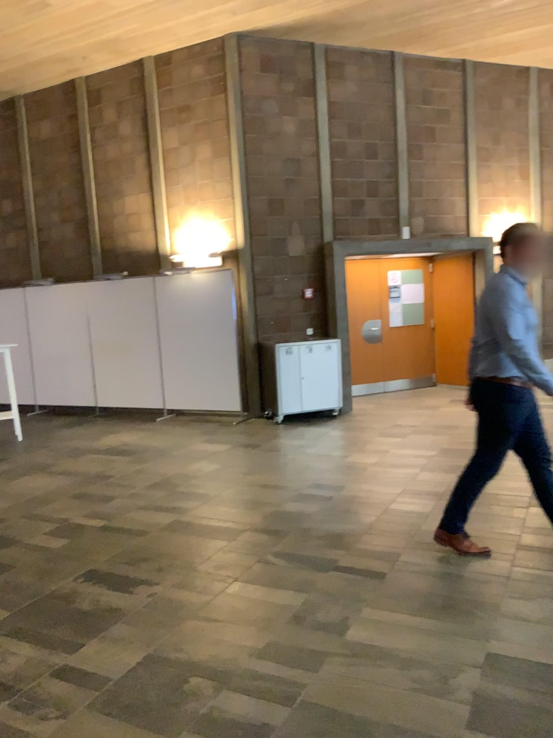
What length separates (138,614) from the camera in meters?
3.05

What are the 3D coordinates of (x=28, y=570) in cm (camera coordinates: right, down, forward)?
(-148, 121, 367)

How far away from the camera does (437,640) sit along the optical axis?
2.68 m

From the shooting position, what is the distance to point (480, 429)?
3.39 meters

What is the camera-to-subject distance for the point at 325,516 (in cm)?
427

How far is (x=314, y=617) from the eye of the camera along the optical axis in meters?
2.93

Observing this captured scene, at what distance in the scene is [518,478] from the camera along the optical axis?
4.38m

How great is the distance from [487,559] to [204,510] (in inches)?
79.0

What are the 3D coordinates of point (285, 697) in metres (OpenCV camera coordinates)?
(0.03, 1.27, 2.36)

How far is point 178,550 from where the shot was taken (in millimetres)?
3805

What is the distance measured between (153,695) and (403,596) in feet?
4.28

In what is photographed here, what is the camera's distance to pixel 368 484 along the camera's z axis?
4895 millimetres

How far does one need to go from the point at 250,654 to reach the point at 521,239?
2.43m

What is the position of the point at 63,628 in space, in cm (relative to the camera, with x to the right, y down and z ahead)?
(-103, 126, 297)

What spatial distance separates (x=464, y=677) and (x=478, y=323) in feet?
5.75

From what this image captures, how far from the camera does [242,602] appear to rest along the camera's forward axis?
3.10 meters
